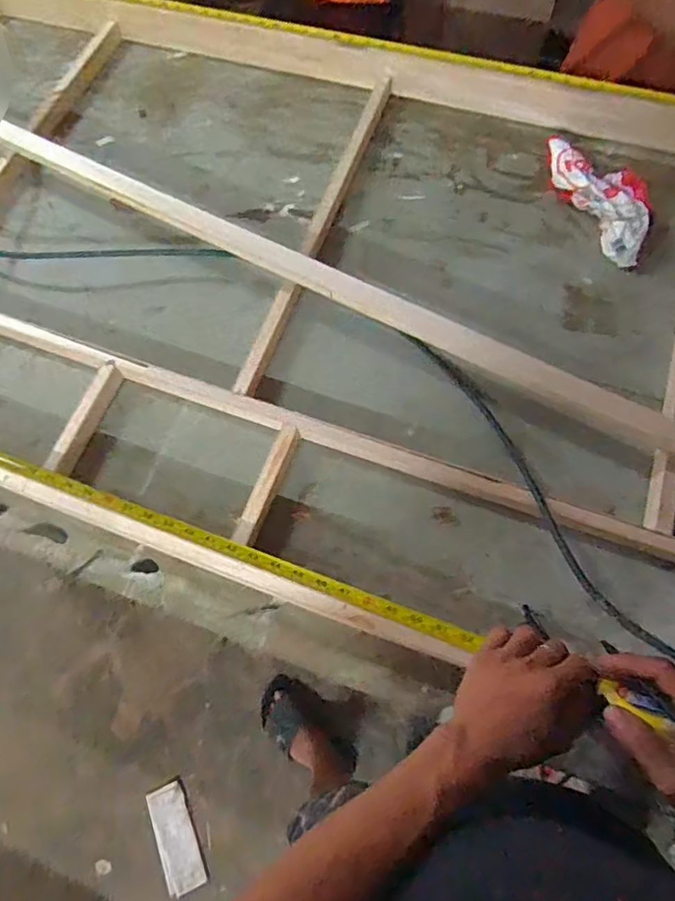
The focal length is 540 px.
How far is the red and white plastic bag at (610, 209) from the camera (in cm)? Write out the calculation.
Opposite edges: (547, 139), (638, 260)
Real span ≈ 20.7 cm
Span in the image = √((638 − 547)² + (260 − 139)²) = 151 px
Distance from the camera = focal length × real span ÷ span in the image = 540 × 20.7 ÷ 151 = 74.0 cm
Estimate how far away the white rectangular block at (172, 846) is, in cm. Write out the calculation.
Opposite edges: (163, 785), (191, 893)
Real span ≈ 25.2 cm
Span in the image = √((191 − 163)² + (893 − 785)²) = 112 px
Distance from the camera = focal length × real span ÷ span in the image = 540 × 25.2 ÷ 112 = 121.5 cm
